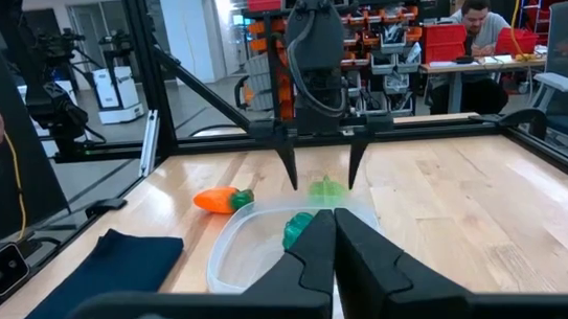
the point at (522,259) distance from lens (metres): 0.4
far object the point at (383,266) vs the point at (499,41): point at (499,41)
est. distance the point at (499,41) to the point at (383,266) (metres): 3.1
